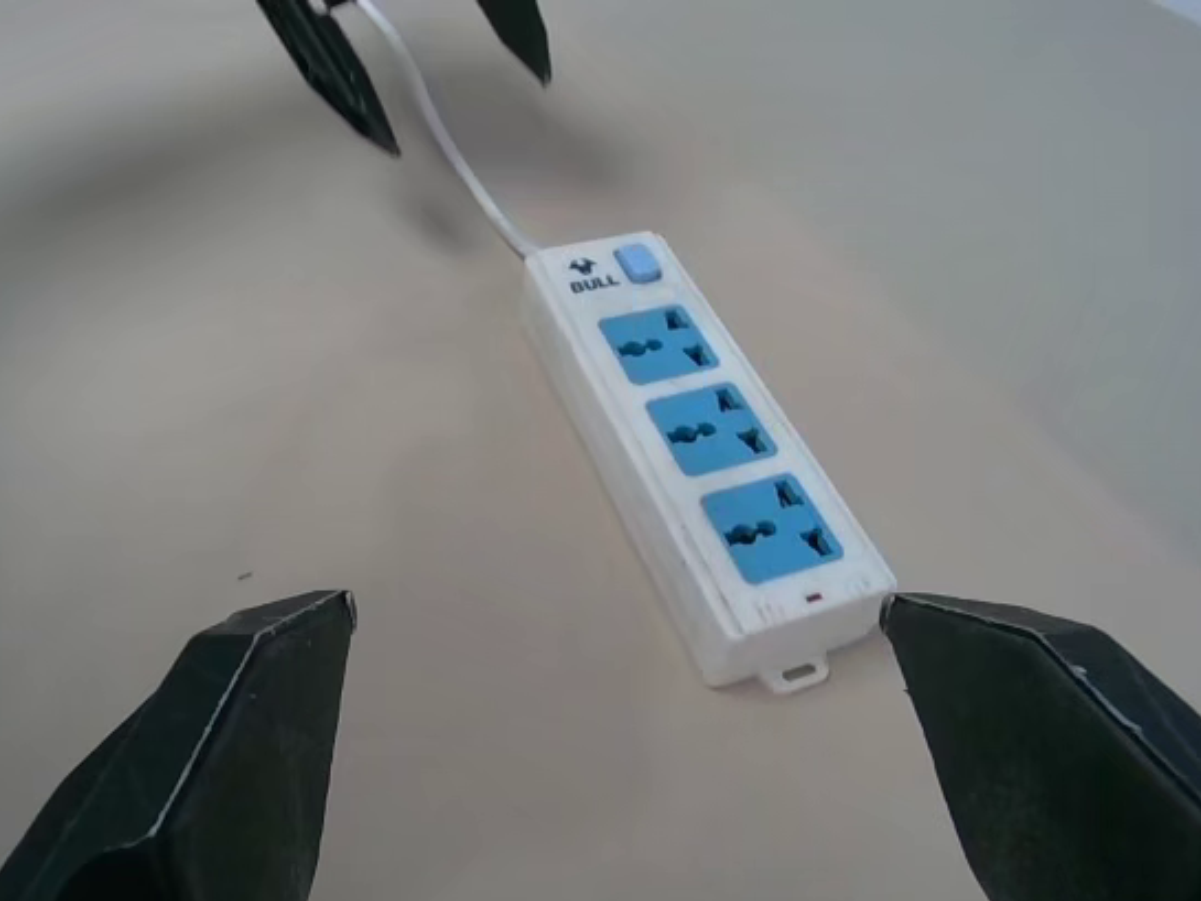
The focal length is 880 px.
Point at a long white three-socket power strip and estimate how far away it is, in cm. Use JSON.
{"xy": [770, 573], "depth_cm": 25.4}
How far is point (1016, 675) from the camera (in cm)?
7.7
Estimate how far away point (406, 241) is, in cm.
38.0
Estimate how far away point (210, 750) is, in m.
0.064
